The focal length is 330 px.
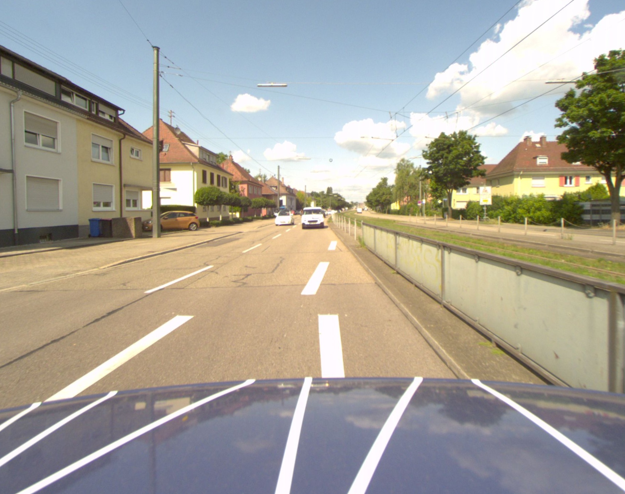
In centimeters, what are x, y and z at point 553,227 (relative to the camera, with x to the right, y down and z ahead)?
(2114, -179, 2879)

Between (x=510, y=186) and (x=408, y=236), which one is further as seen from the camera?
(x=510, y=186)

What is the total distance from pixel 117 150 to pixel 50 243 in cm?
782

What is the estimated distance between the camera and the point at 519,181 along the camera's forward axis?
42.5 metres

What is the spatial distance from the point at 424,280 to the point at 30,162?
17589 mm

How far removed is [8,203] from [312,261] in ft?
43.5

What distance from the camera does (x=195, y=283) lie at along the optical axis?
7979mm

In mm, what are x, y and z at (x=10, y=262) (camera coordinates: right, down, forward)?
(-10066, 491, 10831)

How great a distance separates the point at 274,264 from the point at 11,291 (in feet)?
20.7

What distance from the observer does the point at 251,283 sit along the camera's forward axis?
7.68 m

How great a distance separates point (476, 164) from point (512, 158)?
30.6ft

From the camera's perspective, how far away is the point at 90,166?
1801 cm

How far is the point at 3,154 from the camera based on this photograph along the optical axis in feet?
42.5

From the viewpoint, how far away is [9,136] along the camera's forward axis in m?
13.2

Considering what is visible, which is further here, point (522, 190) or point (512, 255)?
point (522, 190)

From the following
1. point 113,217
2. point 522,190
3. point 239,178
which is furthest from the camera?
point 239,178

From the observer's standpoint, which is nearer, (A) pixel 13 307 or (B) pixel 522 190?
(A) pixel 13 307

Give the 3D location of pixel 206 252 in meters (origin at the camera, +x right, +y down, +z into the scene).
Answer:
(-4.47, 0.21, 13.66)

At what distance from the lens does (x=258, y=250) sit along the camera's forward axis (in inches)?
545

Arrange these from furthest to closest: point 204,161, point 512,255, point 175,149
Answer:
point 204,161, point 175,149, point 512,255

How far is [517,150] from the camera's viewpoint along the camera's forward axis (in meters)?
45.8

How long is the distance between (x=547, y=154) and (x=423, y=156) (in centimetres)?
1670

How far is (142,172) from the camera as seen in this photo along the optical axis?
23.5 metres
